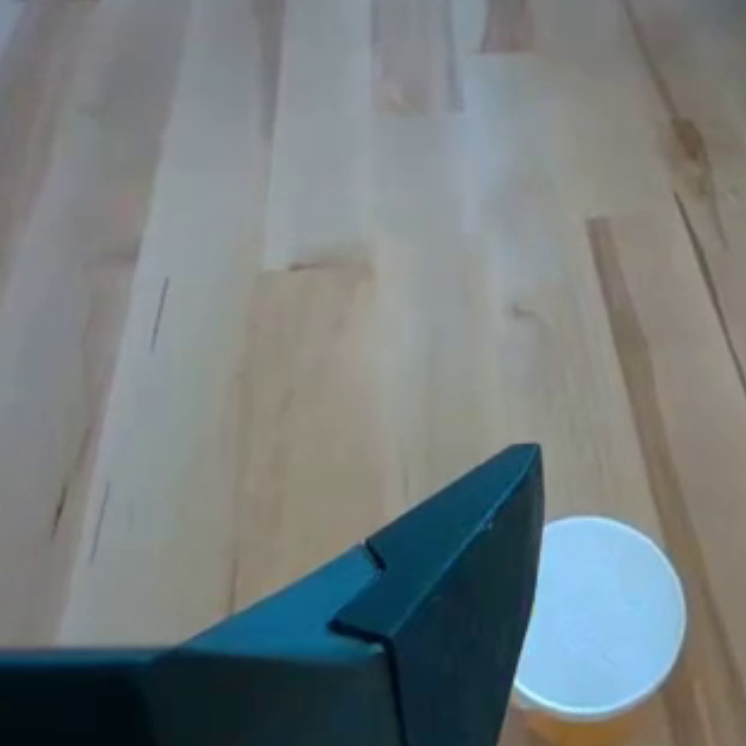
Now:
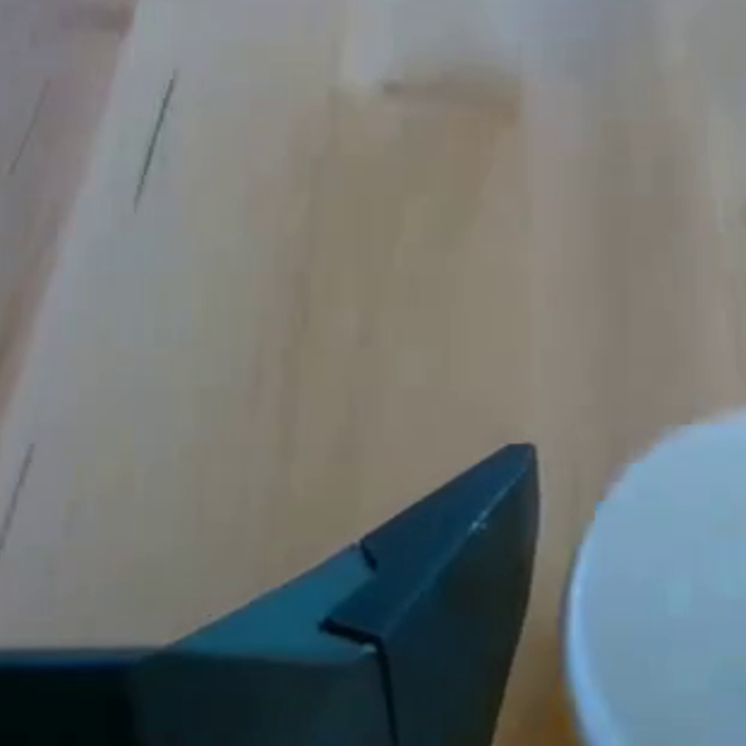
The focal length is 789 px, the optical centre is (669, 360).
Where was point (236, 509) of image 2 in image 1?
[219, 502]
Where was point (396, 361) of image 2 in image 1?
[303, 416]
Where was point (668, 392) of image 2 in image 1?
[461, 411]
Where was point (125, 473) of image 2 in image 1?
[158, 492]
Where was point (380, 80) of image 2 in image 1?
[286, 262]
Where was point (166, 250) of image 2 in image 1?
[170, 376]
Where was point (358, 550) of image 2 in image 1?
on the gripper
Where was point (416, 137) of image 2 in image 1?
[309, 292]
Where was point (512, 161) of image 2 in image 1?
[368, 297]
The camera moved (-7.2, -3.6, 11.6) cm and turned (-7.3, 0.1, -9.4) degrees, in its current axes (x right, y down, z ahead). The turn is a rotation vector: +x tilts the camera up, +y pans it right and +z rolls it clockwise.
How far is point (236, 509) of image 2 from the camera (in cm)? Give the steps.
Same point in image 1: (219, 502)
Lens distortion: small
With the camera's turn undone = (219, 502) rotated by (7.3, -0.1, 9.4) degrees = (212, 326)
Shift in y = 326 − 509 = -183 px
Pixels from centre = 326 − 360 = -34 px
Depth = (focal length × move down − pixels from centre × move ahead) ÷ shift = (789 × (-3.6) − (-34) × 11.6) ÷ (-183) = (-2840.4 − (-394.4)) ÷ (-183) = -2446 ÷ (-183) = 13.4 cm
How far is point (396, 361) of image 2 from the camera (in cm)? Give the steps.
Same point in image 1: (303, 416)
Lens distortion: small
With the camera's turn undone = (303, 416) rotated by (7.3, -0.1, 9.4) degrees = (304, 255)
Shift in y = 255 − 361 = -106 px
Pixels from centre = 255 − 360 = -105 px
Depth = (focal length × move down − pixels from centre × move ahead) ÷ shift = (789 × (-3.6) − (-105) × 11.6) ÷ (-106) = (-2840.4 − (-1218)) ÷ (-106) = -1622.4 ÷ (-106) = 15.3 cm
